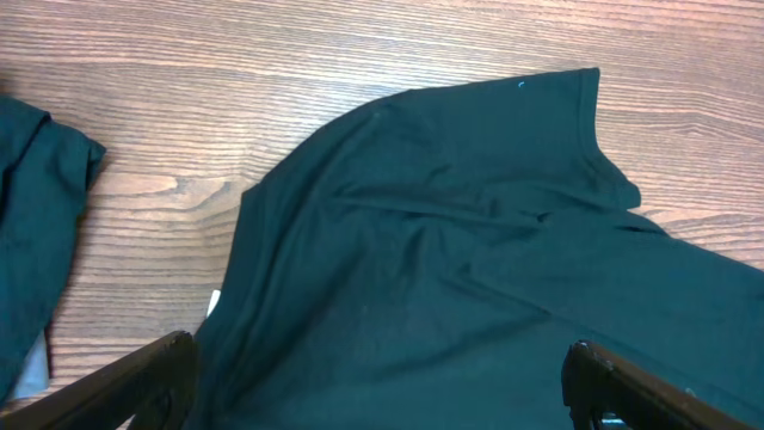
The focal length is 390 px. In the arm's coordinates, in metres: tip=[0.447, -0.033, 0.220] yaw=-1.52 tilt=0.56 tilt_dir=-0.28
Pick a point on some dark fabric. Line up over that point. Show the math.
Dark fabric: pixel (49, 154)
Spot straight below the gripper: (325, 276)
Offset right in the picture ~ -0.171 m
Offset up in the picture ~ 0.079 m
Picture right, in the arm's axes = (cos(yaw), sin(yaw)) = (cos(-1.52), sin(-1.52)) = (0.051, -0.999)
Picture up, in the arm's axes = (-sin(yaw), cos(yaw)) = (0.999, 0.051)
Move = offset right * picture right + offset up * picture up = -0.171 * (0.051, -0.999) + 0.079 * (0.999, 0.051) = (0.070, 0.175) m
Target = tip + move = (0.447, -0.033) + (0.070, 0.175) = (0.517, 0.142) m
Length of the move = sqrt(0.070**2 + 0.175**2) = 0.188 m
Lined up before moving (within 0.02 m)? 0.188 >= 0.02, so no
